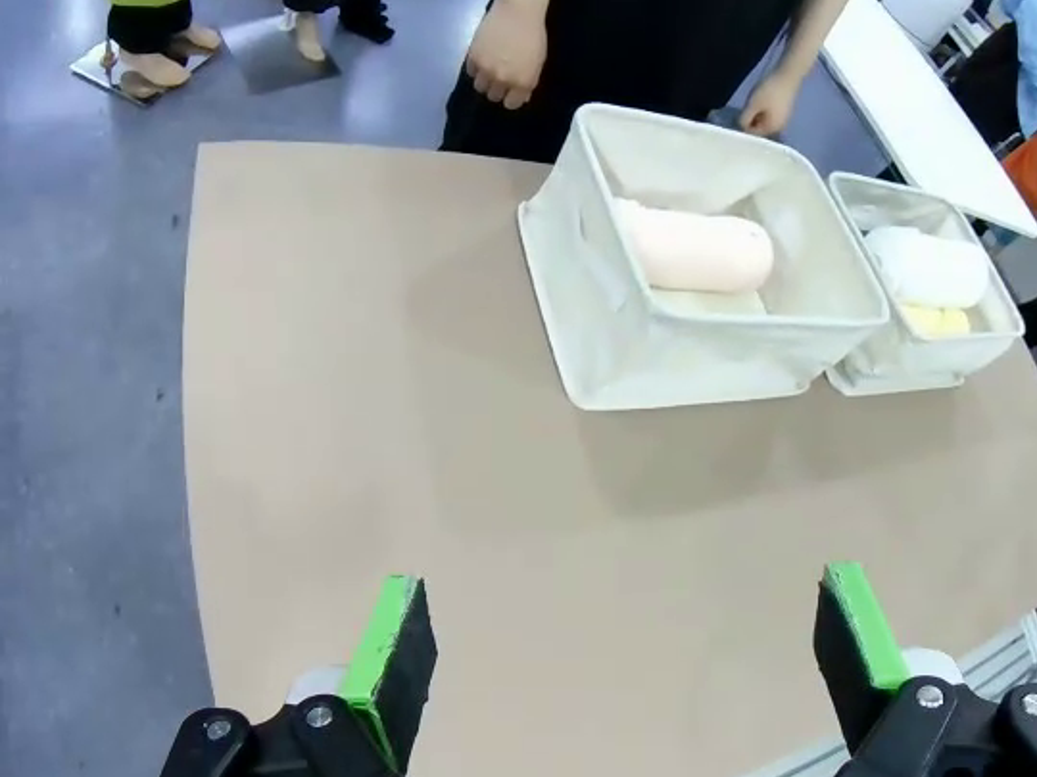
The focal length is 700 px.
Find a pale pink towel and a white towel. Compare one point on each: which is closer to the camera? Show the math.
Pale pink towel: pixel (696, 252), depth: about 62.9 cm
White towel: pixel (928, 263), depth: about 73.1 cm
Comparison: 62.9 < 73.1
Closer: pale pink towel
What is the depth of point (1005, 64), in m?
1.531
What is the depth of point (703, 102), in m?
0.831
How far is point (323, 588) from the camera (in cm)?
40.4
